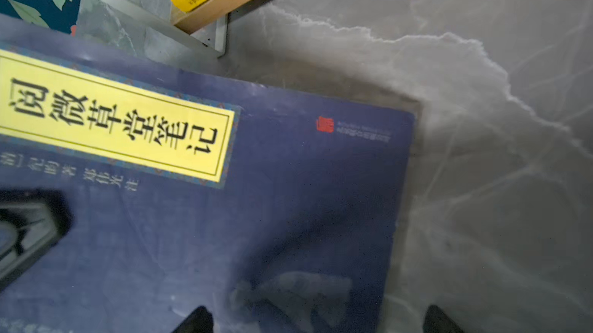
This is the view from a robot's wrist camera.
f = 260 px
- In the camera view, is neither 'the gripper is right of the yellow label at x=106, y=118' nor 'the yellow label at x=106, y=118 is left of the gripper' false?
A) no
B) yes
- B)
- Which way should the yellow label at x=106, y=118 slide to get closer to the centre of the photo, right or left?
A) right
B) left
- A)
